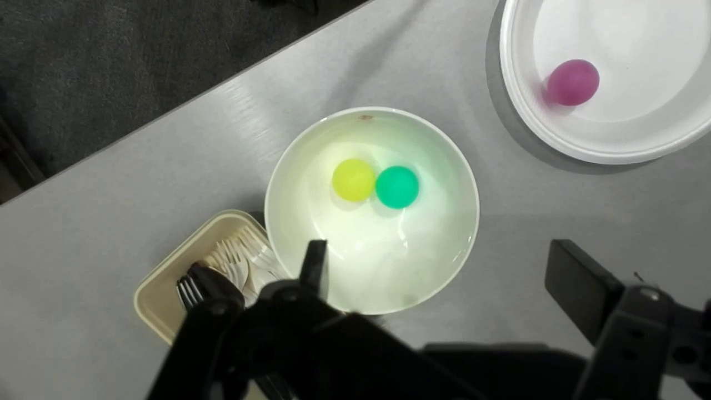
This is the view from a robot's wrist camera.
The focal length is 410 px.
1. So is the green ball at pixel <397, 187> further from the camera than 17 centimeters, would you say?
yes
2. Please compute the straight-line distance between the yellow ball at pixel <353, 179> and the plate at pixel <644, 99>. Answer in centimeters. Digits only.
28.0
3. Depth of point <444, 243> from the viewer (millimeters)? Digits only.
369
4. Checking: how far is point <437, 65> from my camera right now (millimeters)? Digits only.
377
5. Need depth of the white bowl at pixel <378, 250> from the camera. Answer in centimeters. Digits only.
40.0
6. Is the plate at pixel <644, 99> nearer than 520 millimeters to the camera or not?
yes
